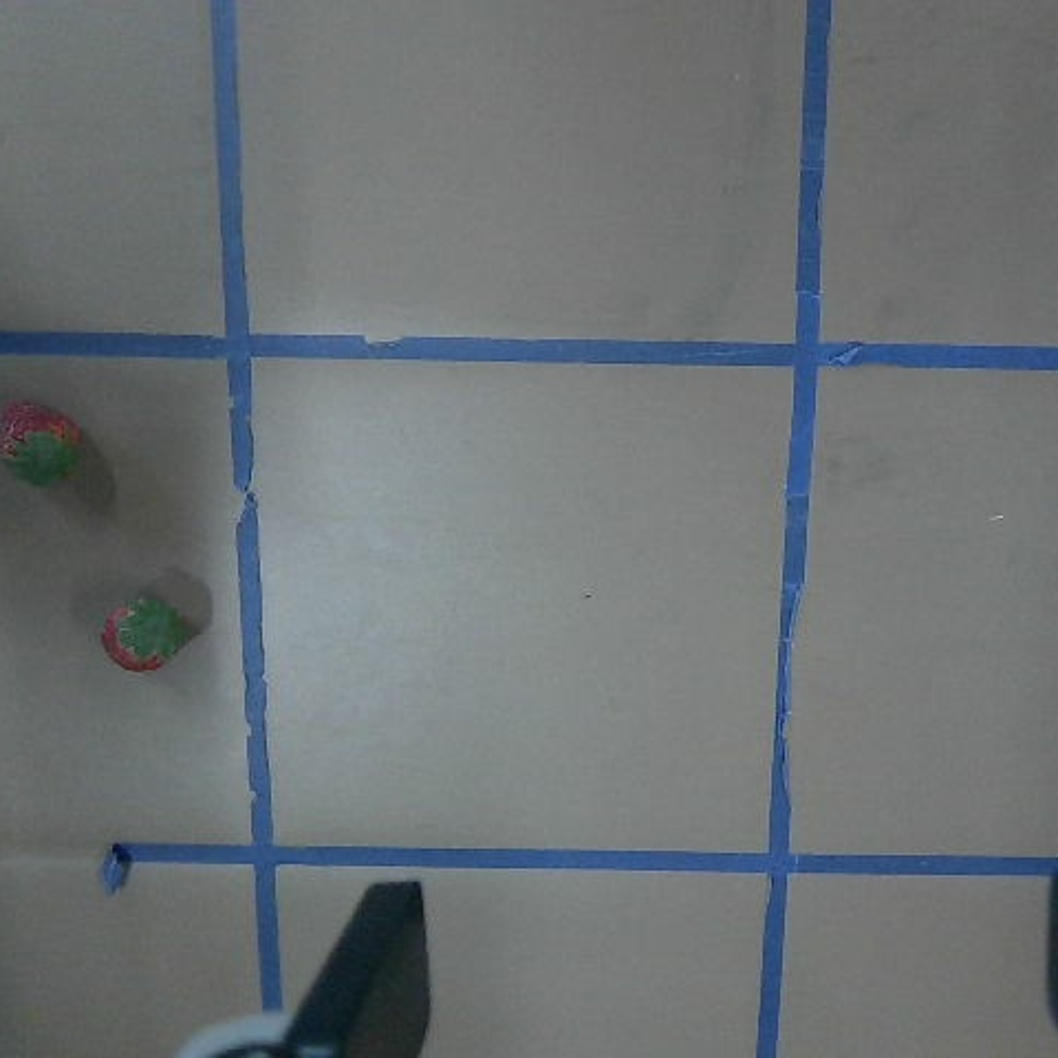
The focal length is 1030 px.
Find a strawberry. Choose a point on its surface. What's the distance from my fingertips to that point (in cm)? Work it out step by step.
Where the fingertips would meet: at (731, 901), depth ≈ 16.0 cm
Strawberry: at (40, 441), depth ≈ 42.1 cm
Ahead = object depth - fingertip depth = 42.1 - 16.0 = 26.1 cm
Right of the fingertips ≈ -26.4 cm
Down from the fingertips ≈ -9.5 cm
Total distance = √(ahead² + right² + down²) = √(26.1² + (-26.4)² + (-9.5)²) = 38.3 cm
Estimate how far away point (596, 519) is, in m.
0.455
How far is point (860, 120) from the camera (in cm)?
42.5
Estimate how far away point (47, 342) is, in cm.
44.0
